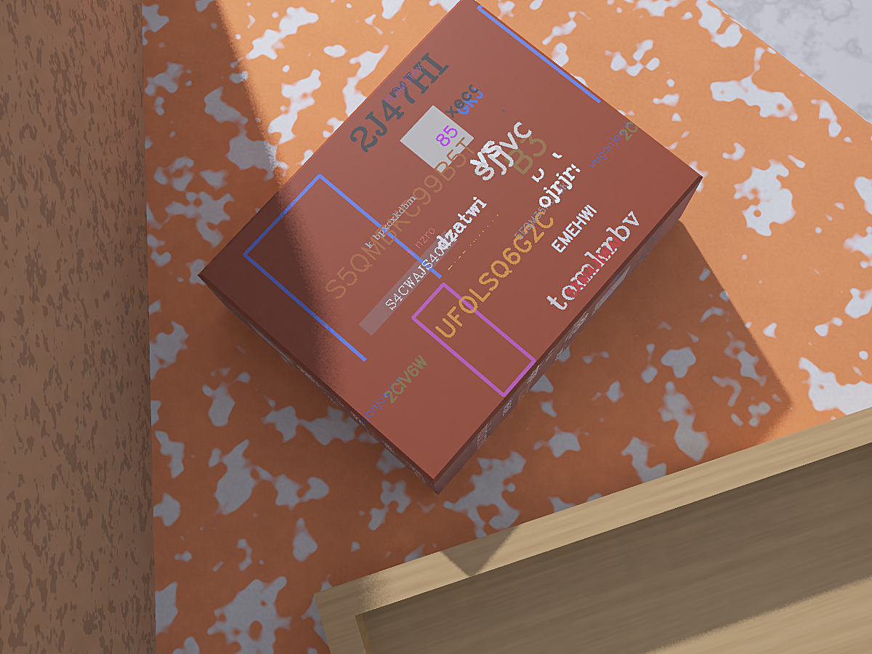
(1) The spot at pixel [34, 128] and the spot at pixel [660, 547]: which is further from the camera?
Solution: spot at pixel [660, 547]
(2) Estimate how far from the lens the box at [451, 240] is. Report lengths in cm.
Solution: 23.2
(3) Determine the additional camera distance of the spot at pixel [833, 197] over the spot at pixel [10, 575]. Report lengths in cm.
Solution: 9.1
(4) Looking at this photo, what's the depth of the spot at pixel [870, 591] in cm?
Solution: 23.7
